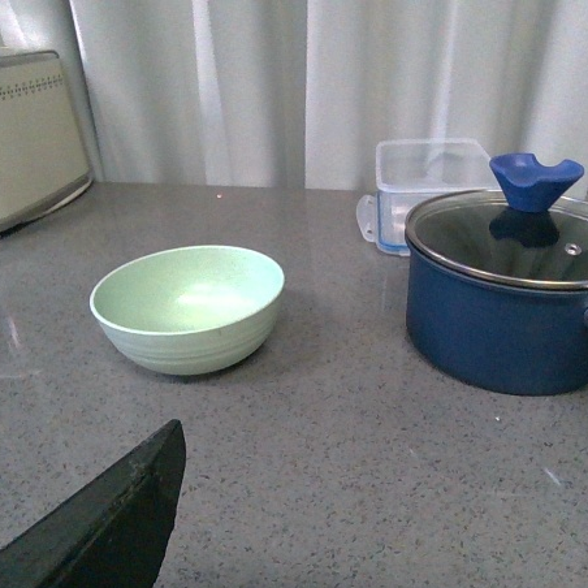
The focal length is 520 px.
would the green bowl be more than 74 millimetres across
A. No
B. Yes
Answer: B.
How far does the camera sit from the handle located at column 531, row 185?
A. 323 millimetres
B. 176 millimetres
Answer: A.
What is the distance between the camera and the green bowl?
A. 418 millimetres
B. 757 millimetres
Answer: A.
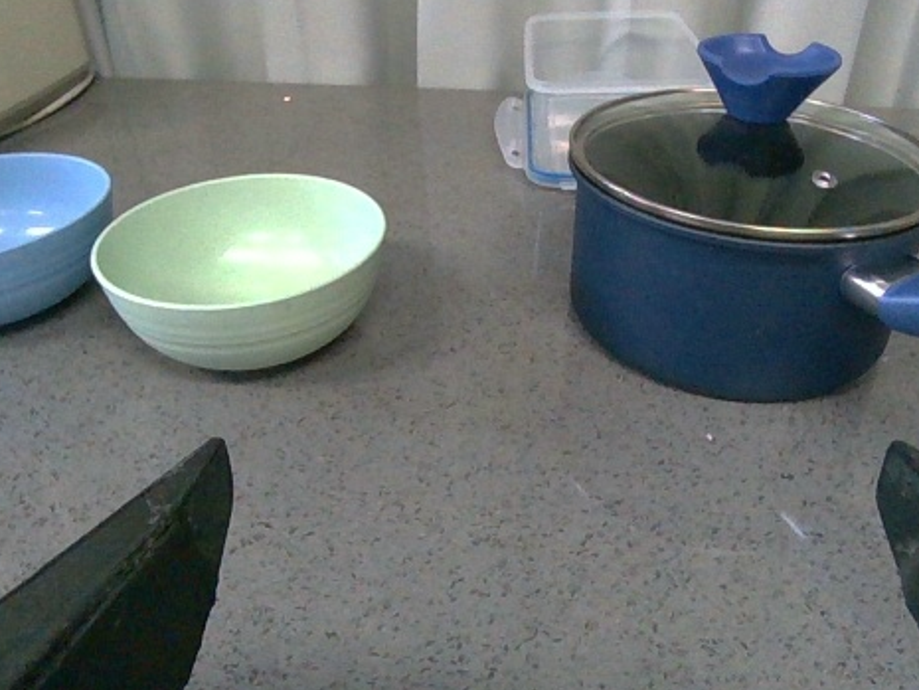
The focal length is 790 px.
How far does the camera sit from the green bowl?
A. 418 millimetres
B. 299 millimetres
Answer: A.
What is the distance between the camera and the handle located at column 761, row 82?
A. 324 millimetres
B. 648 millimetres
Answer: A.
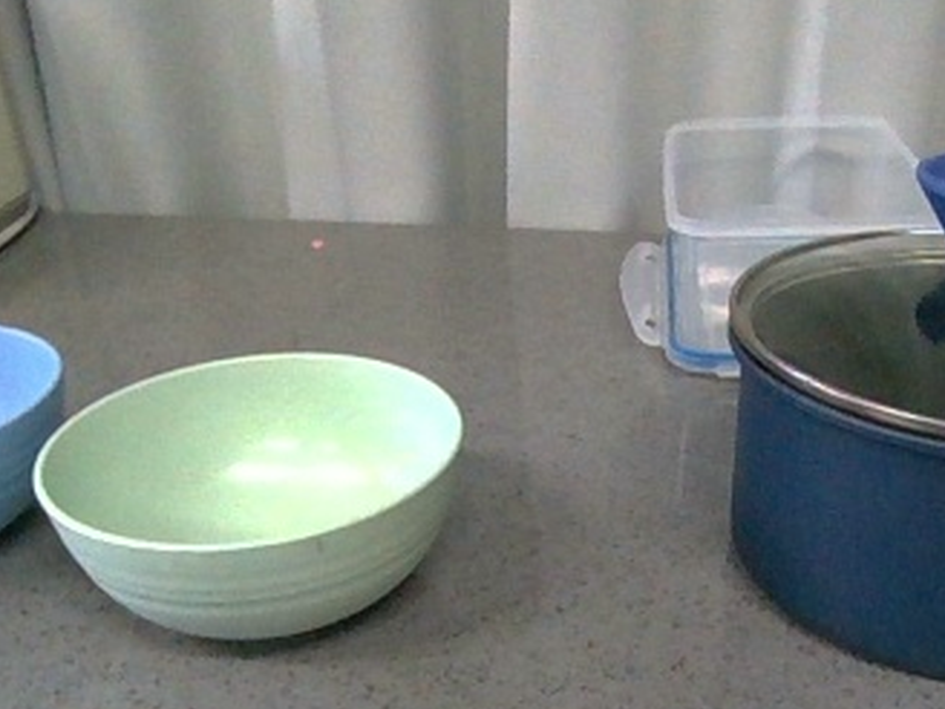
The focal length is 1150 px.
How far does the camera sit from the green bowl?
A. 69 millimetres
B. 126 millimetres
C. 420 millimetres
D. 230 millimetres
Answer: C.
